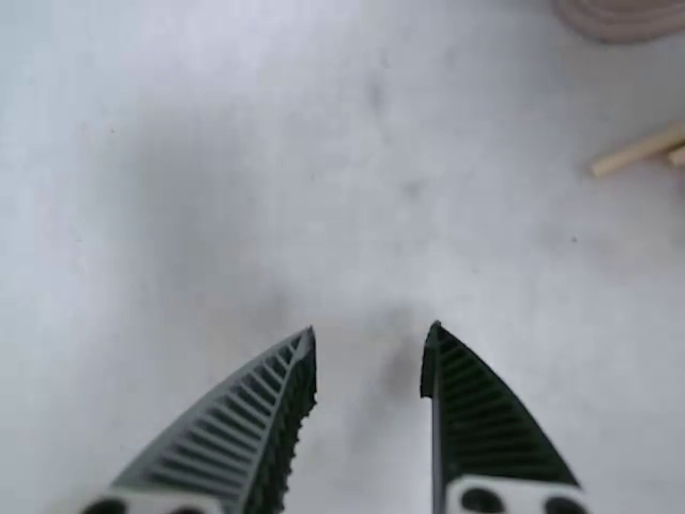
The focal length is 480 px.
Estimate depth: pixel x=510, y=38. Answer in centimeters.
16.7 cm
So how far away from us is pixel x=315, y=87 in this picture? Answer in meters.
0.189 m
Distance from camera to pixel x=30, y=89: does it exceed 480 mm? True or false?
False
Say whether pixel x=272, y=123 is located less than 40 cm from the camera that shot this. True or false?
True
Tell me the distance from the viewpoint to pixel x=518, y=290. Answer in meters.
0.160 m
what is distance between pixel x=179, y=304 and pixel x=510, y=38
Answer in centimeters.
16.0 cm
